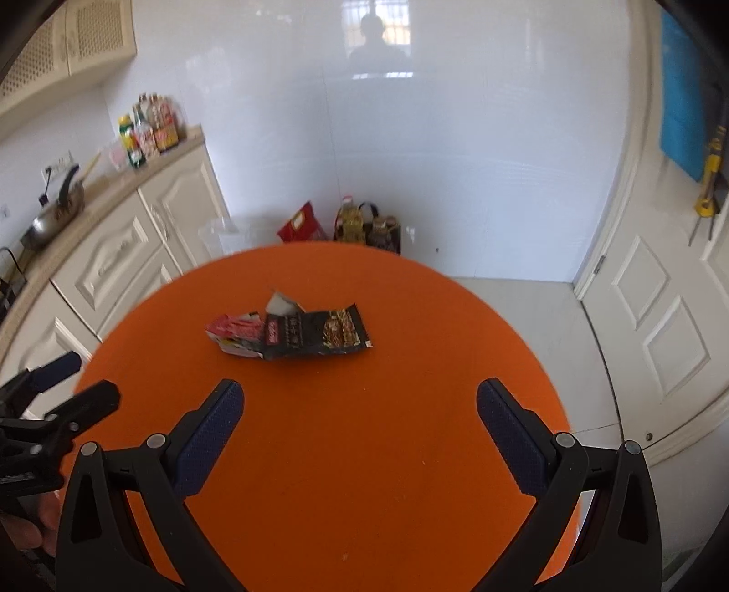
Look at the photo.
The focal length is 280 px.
Operator: The point at 337,499 closer than 0.07 m to the lens?
Robot: no
Operator: how about the point at 387,376, is it farther than 0.1 m from the camera
Robot: yes
Operator: is the camera less than 2 m away from the point at 458,209
Robot: yes
Operator: Checking: how far is the point at 224,370 from my camera right now (metres)?
Robot: around 0.241 m
Operator: Checking: how far is the point at 490,231 from my camera right now (metres)?
Robot: around 1.083 m
Operator: Estimate how far from the lens the point at 251,106 is. [metres]
Robot: around 0.804 m
Operator: depth of the point at 156,202
[metres]
Robot: around 0.729 m
